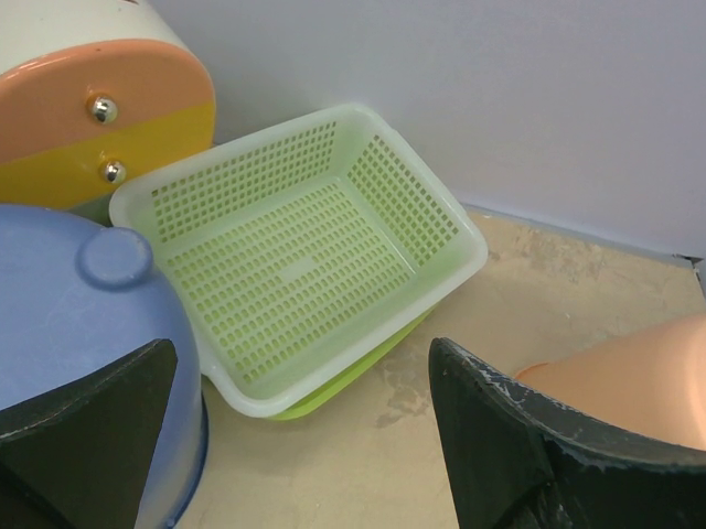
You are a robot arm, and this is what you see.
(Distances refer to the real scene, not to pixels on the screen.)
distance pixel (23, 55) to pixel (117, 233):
6.6in
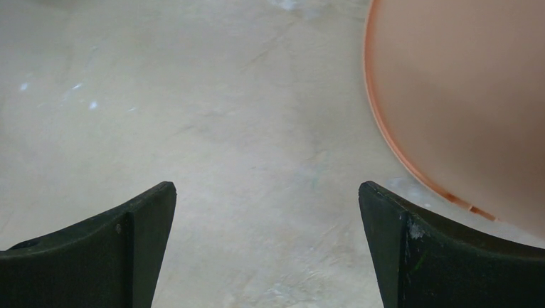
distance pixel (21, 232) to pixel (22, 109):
4.6in
